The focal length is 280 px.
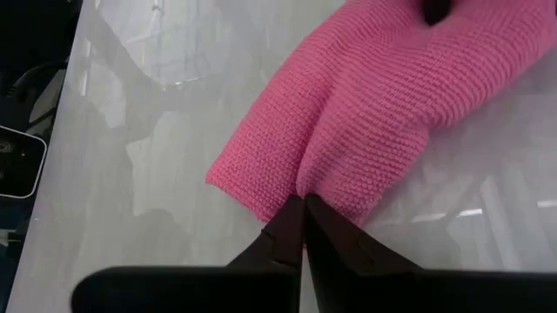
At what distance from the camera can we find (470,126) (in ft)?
0.319

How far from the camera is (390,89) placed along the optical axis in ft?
0.309

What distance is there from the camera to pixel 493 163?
0.301 ft

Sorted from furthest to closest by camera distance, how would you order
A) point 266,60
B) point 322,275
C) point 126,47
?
point 126,47, point 266,60, point 322,275

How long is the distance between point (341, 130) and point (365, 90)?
1.6 cm

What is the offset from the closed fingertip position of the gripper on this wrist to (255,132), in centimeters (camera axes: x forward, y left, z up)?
(0.2, 2.0, 2.8)

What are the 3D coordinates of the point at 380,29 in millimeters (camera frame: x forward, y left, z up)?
(105, -39, 49)

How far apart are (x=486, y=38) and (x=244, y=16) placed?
11.0 cm

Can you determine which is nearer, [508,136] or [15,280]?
[508,136]

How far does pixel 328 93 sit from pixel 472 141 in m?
0.053

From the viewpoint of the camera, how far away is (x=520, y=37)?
86 mm

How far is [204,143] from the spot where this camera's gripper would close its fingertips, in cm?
5.9

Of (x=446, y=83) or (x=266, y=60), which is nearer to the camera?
(x=446, y=83)

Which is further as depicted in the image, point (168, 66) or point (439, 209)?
point (168, 66)

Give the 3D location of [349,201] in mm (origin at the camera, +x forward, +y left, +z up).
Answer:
(100, -25, -16)

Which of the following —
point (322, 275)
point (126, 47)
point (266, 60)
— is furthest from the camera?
point (126, 47)

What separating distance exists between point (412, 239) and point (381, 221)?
0.037ft

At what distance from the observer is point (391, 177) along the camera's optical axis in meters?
0.095

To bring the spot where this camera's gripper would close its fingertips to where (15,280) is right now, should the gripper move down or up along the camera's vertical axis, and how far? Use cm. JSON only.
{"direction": "down", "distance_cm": 5.1}

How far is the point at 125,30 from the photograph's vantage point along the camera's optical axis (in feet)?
0.595

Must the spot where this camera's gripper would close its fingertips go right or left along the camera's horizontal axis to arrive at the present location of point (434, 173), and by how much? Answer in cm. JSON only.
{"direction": "right", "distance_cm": 4.4}

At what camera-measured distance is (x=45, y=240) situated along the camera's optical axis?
0.159 metres

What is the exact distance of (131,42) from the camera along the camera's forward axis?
17.6cm

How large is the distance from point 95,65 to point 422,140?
200 mm

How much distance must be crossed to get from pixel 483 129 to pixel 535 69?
0.027 meters

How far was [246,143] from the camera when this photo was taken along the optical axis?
0.365 ft

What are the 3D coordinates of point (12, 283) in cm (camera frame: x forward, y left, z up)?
(15.9, 15.2, -7.2)
